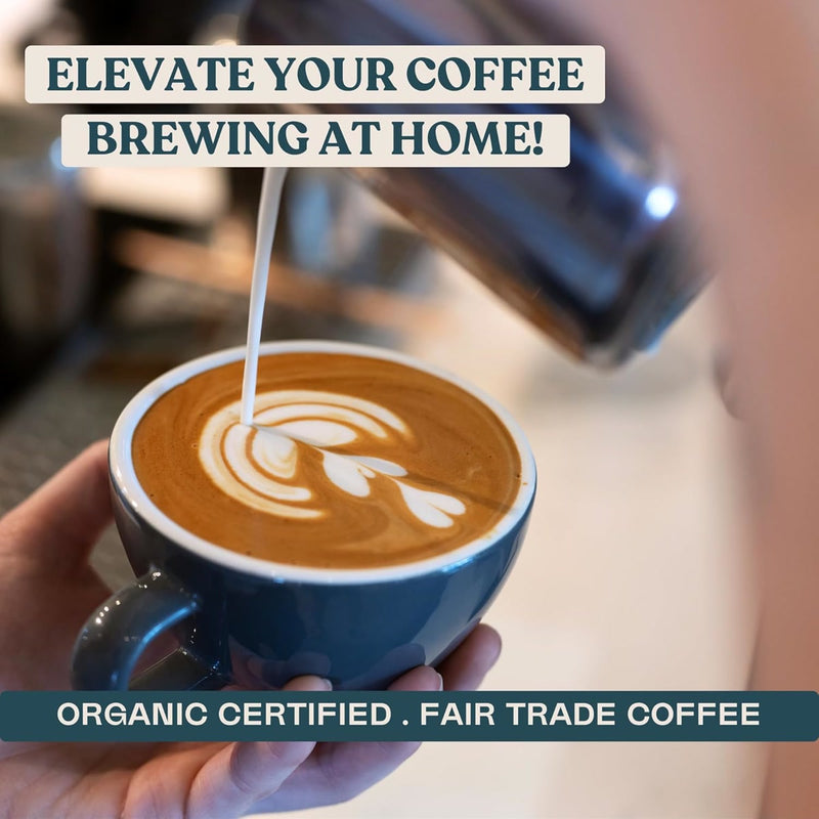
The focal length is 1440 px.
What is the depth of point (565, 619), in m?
0.466
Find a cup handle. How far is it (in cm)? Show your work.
Pixel: (133, 635)
Edges: (72, 663), (199, 610)
Span in the image = √((199 - 72)² + (663 - 610)²) = 138 px
True span ≈ 3.1 cm
Depth = focal length · true span / span in the image = 1440 · 3.1 / 138 = 32.3 cm
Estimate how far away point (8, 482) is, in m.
0.485
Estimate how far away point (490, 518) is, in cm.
34.9
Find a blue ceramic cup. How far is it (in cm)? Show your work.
Pixel: (272, 595)
Edges: (88, 619), (510, 566)
Span in the image = √((510 - 88)² + (619 - 566)²) = 425 px
True span ≈ 9.8 cm
Depth = focal length · true span / span in the image = 1440 · 9.8 / 425 = 33.2 cm
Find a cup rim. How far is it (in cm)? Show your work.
Pixel: (287, 569)
Edges: (109, 453), (532, 496)
Span in the image = √((532 - 109)² + (496 - 453)²) = 425 px
True span ≈ 10.2 cm
Depth = focal length · true span / span in the image = 1440 · 10.2 / 425 = 34.6 cm
